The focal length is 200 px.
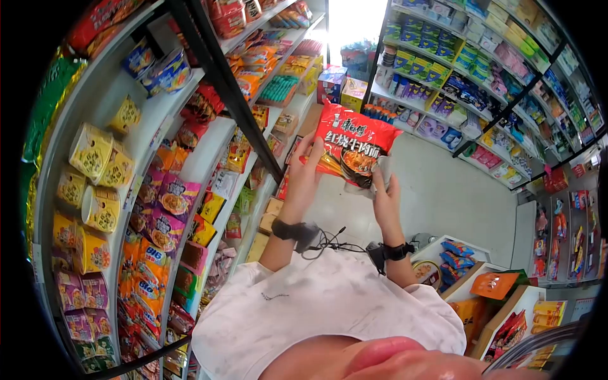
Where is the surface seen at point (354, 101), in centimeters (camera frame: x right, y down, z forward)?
(33.9, -85.1, 162.1)

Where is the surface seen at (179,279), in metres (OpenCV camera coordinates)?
(-0.744, 0.455, 0.776)

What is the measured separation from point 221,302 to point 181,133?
0.766 metres

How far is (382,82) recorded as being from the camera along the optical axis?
1.468 m

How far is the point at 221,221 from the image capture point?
902 millimetres

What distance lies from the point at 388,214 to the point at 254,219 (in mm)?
963

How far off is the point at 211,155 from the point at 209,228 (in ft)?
1.396

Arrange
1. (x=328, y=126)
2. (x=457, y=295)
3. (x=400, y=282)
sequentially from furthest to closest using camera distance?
(x=457, y=295), (x=400, y=282), (x=328, y=126)

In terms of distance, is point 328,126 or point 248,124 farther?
point 248,124

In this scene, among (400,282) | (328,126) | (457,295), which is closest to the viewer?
(328,126)

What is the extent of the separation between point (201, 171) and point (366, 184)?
60.2 cm

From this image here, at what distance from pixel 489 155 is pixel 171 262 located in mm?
2715

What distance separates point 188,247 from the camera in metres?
0.819

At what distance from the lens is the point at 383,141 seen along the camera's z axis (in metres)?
0.357

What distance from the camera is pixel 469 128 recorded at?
1.254 m

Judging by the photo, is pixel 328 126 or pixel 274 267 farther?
pixel 274 267

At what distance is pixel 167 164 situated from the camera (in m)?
0.581

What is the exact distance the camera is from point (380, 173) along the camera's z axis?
374 mm

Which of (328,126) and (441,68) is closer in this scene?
(328,126)

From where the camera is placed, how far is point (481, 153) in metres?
1.510

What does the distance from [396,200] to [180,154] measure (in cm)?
77.7

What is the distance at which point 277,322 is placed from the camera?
21.5 centimetres

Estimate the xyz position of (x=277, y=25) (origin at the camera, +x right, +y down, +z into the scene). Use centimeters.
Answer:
(-26.7, -113.7, 91.4)
